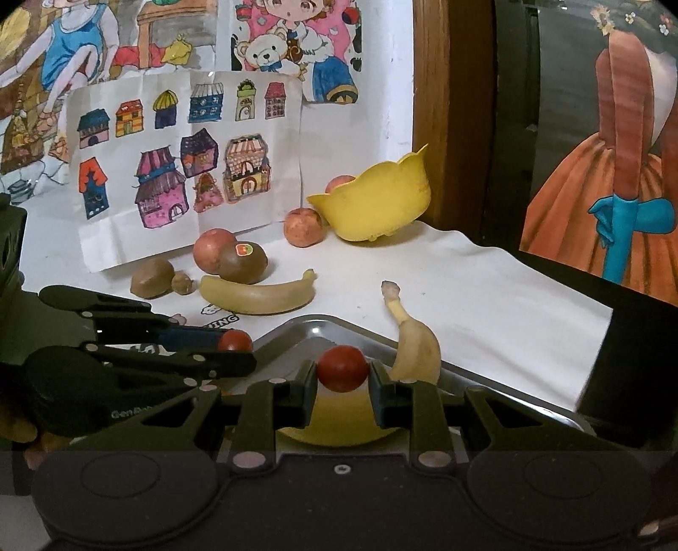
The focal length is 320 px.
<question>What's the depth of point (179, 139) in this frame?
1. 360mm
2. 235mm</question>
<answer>1. 360mm</answer>
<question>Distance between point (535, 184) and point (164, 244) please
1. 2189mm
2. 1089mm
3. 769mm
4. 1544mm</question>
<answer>3. 769mm</answer>
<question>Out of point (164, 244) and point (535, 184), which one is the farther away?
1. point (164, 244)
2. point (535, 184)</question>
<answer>2. point (535, 184)</answer>
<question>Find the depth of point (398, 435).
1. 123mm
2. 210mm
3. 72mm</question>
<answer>2. 210mm</answer>
